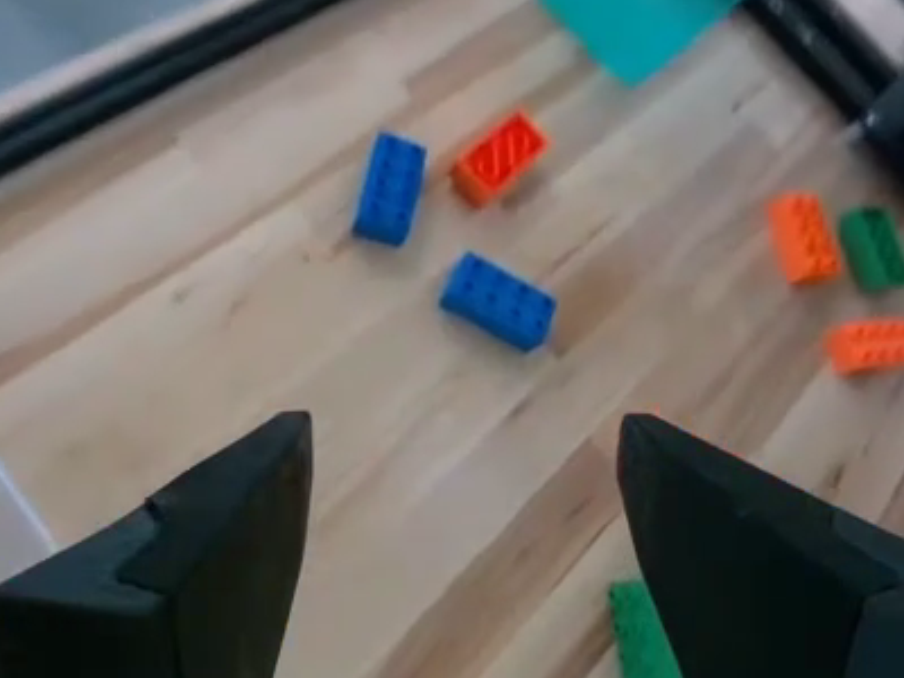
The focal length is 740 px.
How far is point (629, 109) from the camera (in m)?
0.535
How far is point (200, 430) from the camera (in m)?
0.372
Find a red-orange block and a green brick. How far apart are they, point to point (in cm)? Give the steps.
Red-orange block: at (493, 161), depth ≈ 45.8 cm
Green brick: at (882, 270), depth ≈ 52.8 cm
Offset across the image ≈ 29.8 cm
Depth offset = 52.8 - 45.8 = 7.0 cm
Distance = √(offset across the image² + depth offset²) = √(29.8² + 7.0²) = 30.6 cm
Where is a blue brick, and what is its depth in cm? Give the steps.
Position in the image: (489, 297)
Opposite edges: (451, 277), (549, 329)
Apparent size = √((549 - 451)² + (329 - 277)²) = 111 px
Actual size ≈ 6.4 cm
Distance = focal length · actual size / apparent size = 740 · 6.4 / 111 = 42.7 cm
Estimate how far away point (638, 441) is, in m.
0.100
